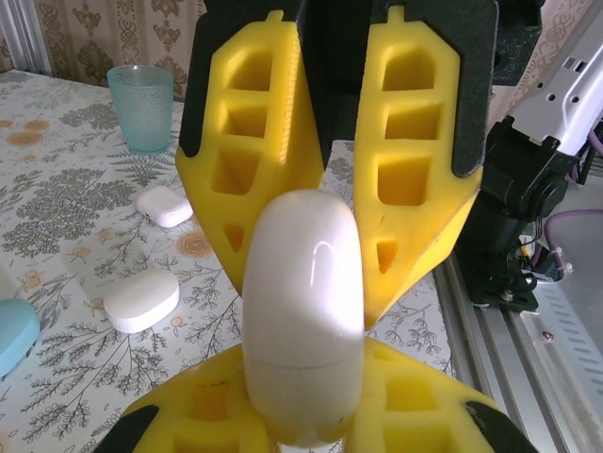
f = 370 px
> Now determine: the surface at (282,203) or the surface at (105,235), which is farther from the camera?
The surface at (105,235).
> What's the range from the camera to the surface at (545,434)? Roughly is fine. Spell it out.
Eleven inches.
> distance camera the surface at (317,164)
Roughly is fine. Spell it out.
Four inches.
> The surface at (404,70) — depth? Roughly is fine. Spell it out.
Three inches.
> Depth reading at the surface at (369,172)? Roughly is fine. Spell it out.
Three inches.
